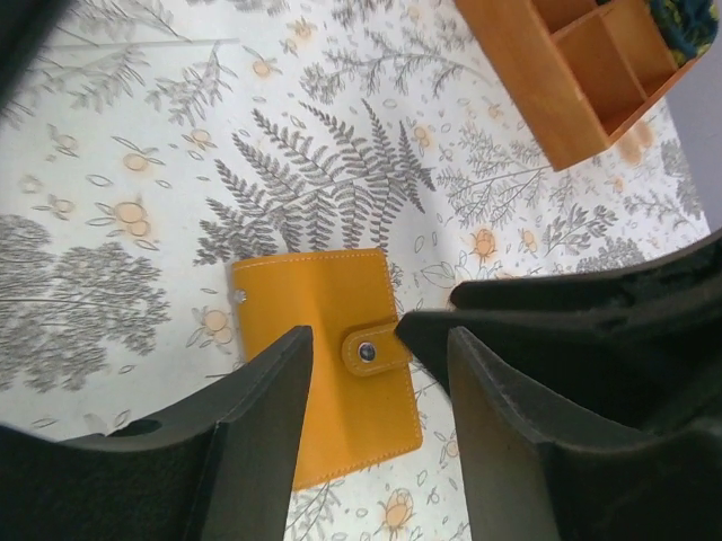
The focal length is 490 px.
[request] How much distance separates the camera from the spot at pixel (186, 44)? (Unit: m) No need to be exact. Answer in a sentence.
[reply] From where the picture was taken, the spot at pixel (186, 44) is about 0.25 m away.
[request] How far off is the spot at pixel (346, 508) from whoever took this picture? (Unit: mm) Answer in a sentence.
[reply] The distance between the lens and the spot at pixel (346, 508) is 235 mm.
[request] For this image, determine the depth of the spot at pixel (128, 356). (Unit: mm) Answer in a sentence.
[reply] The estimated depth of the spot at pixel (128, 356) from the camera is 204 mm.
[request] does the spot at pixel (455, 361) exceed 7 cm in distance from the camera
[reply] yep
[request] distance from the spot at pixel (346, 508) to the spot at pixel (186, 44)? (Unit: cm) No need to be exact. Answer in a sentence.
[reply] The distance separating the spot at pixel (346, 508) and the spot at pixel (186, 44) is roughly 24 cm.
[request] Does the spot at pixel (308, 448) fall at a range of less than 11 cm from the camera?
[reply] nope
